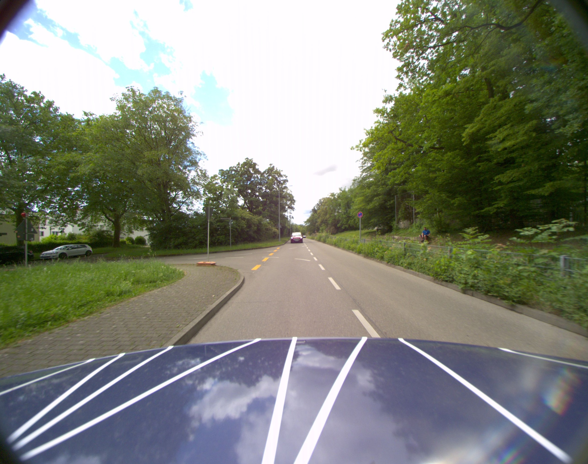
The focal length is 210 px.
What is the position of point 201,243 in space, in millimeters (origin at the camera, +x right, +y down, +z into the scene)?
(-10188, 1027, 22338)

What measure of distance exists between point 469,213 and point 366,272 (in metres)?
9.30

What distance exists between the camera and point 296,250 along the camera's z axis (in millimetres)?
19167

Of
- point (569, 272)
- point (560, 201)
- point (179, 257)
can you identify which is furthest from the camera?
point (179, 257)

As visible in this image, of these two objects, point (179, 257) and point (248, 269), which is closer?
point (248, 269)

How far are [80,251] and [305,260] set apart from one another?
2739 cm

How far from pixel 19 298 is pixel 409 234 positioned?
78.4 ft

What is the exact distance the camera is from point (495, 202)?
12.3m

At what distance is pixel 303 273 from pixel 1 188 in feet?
36.8

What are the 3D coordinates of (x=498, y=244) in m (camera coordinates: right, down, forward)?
(11.73, 0.57, 11.93)

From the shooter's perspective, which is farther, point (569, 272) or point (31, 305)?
point (31, 305)

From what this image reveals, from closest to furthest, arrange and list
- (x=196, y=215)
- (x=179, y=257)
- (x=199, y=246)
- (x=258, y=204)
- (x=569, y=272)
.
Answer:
1. (x=569, y=272)
2. (x=179, y=257)
3. (x=199, y=246)
4. (x=196, y=215)
5. (x=258, y=204)

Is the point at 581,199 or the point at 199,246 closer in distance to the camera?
the point at 581,199

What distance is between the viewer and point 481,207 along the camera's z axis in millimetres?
12627

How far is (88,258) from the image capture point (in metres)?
22.5

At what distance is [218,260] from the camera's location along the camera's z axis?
14.5m

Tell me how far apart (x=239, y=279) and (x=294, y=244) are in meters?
21.7

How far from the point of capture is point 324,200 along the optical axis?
79.4 m

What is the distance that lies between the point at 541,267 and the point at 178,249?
82.7 feet

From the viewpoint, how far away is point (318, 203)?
78414mm

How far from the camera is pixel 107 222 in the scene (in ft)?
123

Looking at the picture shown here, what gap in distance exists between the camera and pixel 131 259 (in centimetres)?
1895

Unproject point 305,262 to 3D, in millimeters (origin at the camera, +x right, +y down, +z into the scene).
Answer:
(615, 1593, 11728)
